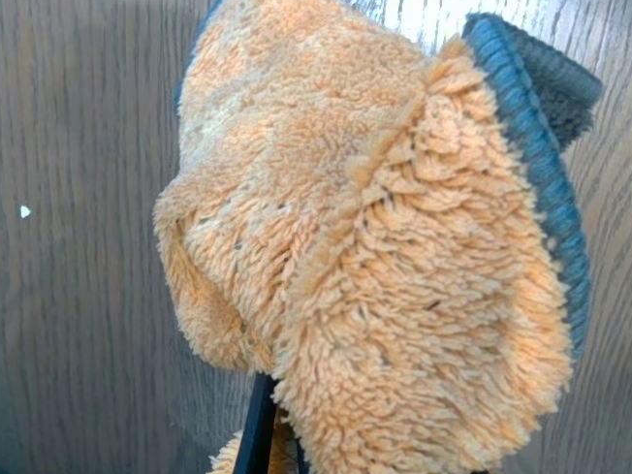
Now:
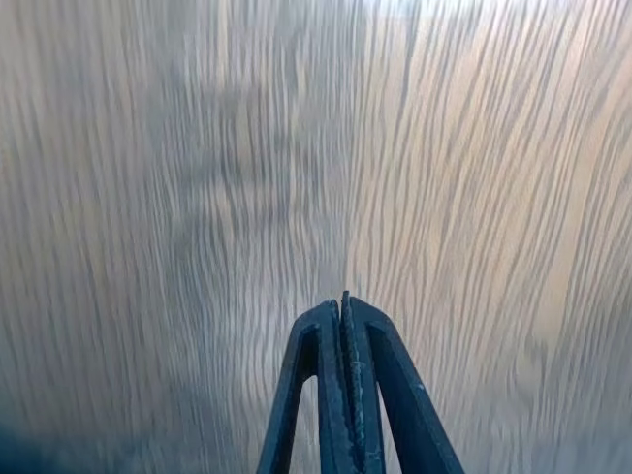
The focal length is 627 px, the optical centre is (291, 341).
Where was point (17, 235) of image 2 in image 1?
[43, 286]
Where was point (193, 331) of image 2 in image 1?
[203, 386]
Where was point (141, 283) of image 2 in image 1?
[156, 337]
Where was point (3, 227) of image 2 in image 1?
[30, 278]
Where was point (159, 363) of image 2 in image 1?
[168, 416]
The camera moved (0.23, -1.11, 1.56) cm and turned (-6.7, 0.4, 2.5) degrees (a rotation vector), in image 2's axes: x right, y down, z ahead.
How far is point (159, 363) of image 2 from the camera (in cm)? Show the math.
Match in image 1: (168, 416)
Lens distortion: small
Without the rotation = (168, 416) rotated by (6.7, -0.4, -2.5) degrees = (166, 348)
Shift in y = 348 − 363 = -15 px
Pixels from centre = 348 − 341 = 7 px
Depth = (focal length × move down − pixels from centre × move ahead) / shift = (627 × (-1.11) − 7 × 1.56) / (-15) = (-695.97 − 10.92) / (-15) = -706.89 / (-15) = 47.1 cm
